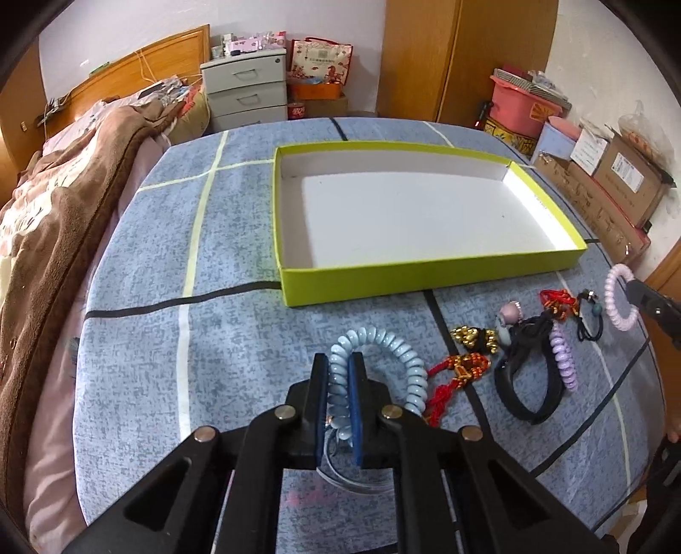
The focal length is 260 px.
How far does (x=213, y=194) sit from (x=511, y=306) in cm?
26.4

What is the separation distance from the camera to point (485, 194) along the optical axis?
23.6 cm

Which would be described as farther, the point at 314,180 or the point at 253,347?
the point at 314,180

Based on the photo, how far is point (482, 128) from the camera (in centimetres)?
85.7

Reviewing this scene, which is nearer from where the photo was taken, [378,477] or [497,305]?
[378,477]

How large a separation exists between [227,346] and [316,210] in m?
0.124

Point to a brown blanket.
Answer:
(55, 222)

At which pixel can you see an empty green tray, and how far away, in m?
(426, 279), 0.151 m

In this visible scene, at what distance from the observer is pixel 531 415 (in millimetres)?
108

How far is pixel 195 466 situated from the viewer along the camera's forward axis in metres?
0.048

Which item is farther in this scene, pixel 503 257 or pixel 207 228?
pixel 207 228

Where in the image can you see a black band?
(528, 392)

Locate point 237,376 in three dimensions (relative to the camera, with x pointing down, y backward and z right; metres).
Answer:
(0.045, -0.128, -0.053)

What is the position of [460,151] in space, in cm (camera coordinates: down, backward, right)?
(-15.6, -23.4, 13.6)

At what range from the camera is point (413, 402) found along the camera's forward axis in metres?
0.110

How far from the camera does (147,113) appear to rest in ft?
2.275

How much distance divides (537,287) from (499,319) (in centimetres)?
7.5

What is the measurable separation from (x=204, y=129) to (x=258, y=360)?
127.1 cm

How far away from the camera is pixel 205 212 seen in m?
0.200

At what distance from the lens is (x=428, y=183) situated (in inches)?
9.28

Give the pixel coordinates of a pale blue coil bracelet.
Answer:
(396, 354)
